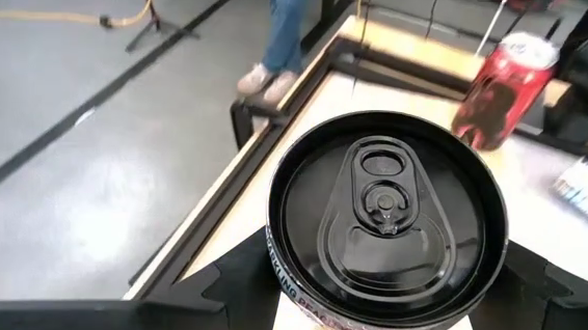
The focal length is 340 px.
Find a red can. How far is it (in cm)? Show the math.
Pixel: (515, 74)
Edges: (479, 72), (529, 107)
Span in the image = √((529 − 479)² + (107 − 72)²) = 61 px
Real span ≈ 6.1 cm
Depth = focal length × real span ÷ span in the image = 340 × 6.1 ÷ 61 = 34.0 cm
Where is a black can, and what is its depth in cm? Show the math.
Pixel: (388, 220)
Edges: (267, 227), (506, 227)
Span in the image = 506 − 267 = 239 px
Real span ≈ 5.5 cm
Depth = focal length × real span ÷ span in the image = 340 × 5.5 ÷ 239 = 7.8 cm
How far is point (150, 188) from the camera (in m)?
1.356
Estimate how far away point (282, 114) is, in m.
0.441
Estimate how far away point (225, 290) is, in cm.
6.3
